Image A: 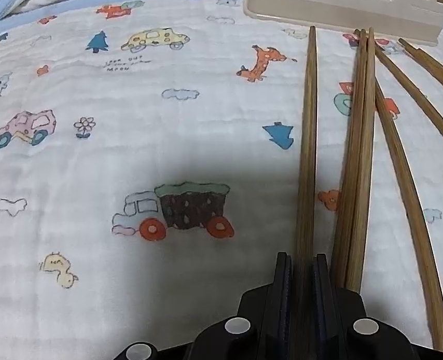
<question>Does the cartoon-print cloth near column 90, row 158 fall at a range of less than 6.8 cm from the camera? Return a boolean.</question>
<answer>False</answer>
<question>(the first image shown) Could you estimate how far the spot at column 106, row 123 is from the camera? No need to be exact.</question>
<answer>17 cm.</answer>
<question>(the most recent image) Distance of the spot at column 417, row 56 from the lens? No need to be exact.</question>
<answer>22 cm.</answer>
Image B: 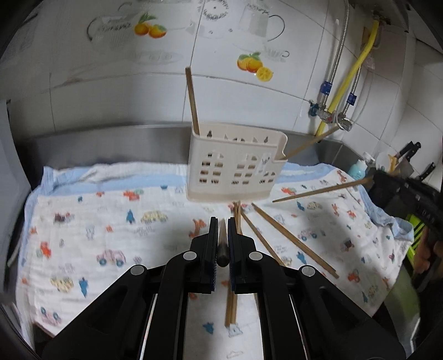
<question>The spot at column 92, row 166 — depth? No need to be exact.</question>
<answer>30 cm.</answer>
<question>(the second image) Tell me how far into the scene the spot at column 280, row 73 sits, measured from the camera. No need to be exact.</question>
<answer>36 cm.</answer>
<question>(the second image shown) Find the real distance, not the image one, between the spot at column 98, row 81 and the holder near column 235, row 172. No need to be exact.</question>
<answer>34 cm.</answer>
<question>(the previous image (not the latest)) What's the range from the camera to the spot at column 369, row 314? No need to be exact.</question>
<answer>11 cm.</answer>
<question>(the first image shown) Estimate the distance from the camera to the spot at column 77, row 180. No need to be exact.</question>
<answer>15 cm.</answer>
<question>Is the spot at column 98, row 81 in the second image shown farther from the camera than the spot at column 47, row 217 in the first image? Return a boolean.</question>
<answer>True</answer>
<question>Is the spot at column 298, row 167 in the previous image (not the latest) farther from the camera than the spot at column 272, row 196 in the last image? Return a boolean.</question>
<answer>False</answer>
